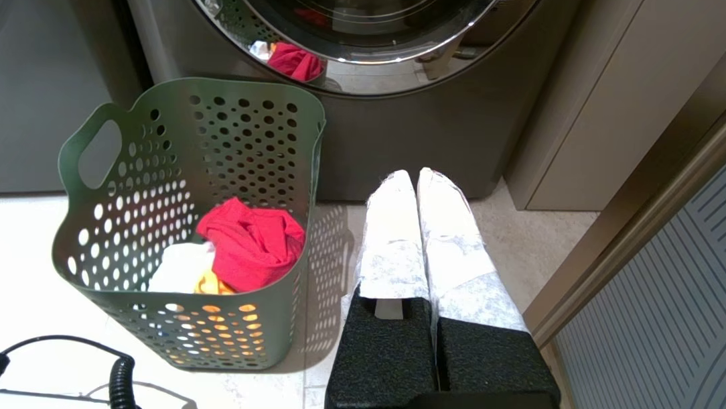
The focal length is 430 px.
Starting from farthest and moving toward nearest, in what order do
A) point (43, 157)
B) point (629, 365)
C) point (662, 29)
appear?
1. point (43, 157)
2. point (662, 29)
3. point (629, 365)

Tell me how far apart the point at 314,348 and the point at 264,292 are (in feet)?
0.993

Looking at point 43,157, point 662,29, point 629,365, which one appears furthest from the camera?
point 43,157

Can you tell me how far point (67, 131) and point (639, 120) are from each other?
1039 millimetres

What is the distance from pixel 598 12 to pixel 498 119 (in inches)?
9.07

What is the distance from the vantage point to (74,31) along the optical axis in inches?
25.90

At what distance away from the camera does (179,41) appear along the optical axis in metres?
0.653

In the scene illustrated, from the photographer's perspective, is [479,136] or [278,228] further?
[479,136]

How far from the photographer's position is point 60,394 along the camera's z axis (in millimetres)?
666

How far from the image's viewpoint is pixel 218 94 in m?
0.705

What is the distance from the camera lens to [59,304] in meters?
0.755

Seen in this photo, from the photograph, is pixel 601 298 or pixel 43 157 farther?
pixel 43 157

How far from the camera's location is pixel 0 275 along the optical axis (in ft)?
2.563

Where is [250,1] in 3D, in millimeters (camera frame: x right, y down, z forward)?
(-152, -276, 590)

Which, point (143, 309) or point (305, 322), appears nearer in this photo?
point (143, 309)

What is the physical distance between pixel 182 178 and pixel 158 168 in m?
0.079

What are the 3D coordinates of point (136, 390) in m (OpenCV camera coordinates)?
(-0.345, 0.283, 0.675)

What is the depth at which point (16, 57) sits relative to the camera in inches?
26.64

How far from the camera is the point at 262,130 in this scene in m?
0.750

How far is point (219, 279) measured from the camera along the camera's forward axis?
2.073 feet

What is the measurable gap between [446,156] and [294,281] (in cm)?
45.8

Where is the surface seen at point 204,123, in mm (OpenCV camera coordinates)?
(-267, -139, 744)

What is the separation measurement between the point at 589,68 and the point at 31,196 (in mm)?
1084
